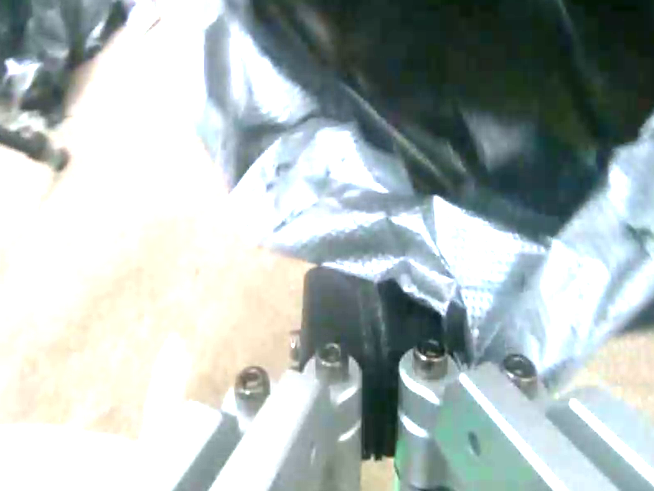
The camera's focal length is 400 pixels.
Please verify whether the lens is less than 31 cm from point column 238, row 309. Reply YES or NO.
NO
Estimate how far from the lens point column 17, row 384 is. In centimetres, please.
57.4
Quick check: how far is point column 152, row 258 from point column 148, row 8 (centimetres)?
48.3
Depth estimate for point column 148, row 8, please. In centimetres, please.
85.4
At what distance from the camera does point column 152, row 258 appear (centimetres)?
61.1
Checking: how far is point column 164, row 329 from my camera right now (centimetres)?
55.9
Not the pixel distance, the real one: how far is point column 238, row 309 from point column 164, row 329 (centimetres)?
11.1
